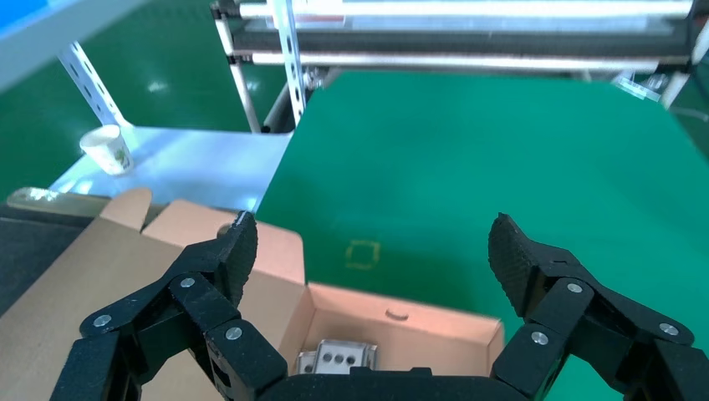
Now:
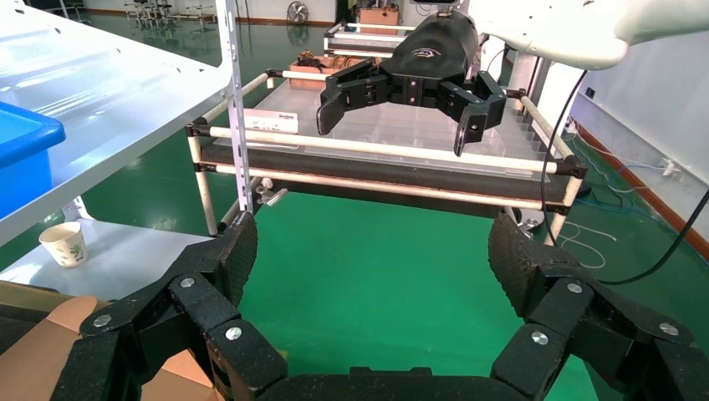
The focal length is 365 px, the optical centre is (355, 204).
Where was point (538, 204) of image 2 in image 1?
[653, 64]
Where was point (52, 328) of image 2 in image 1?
[108, 226]
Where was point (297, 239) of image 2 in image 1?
[365, 119]
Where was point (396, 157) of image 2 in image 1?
[465, 22]
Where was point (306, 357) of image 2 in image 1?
[403, 247]
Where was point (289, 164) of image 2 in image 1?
[337, 43]
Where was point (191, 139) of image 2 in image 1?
[219, 24]
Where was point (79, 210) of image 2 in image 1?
[115, 117]
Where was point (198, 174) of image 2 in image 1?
[233, 67]
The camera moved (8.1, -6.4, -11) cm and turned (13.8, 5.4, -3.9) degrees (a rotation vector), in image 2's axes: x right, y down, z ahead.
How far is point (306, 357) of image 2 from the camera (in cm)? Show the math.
Same point in image 1: (403, 247)
Lens distortion: small
With the camera's turn undone = (403, 247) rotated by (-13.8, -5.4, 3.9) degrees = (364, 342)
Shift in x = 364 - 306 = 58 px
Pixels from centre = 364 - 355 = 9 px
Depth = (focal length * move right - pixels from centre * move ahead) / shift = (365 * 8.1 - 9 * (-11)) / 58 = (2956.5 - (-99)) / 58 = 3055.5 / 58 = 52.7 cm
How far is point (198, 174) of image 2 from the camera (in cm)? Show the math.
Same point in image 1: (233, 67)
Lens distortion: small
With the camera's turn undone = (233, 67) rotated by (-13.8, -5.4, 3.9) degrees = (209, 149)
Shift in y = 149 - 174 = -25 px
Pixels from centre = 149 - 204 = -55 px
Depth = (focal length * move down - pixels from centre * move ahead) / shift = (365 * (-6.4) - (-55) * (-11)) / (-25) = (-2336 - 605) / (-25) = -2941 / (-25) = 117.6 cm
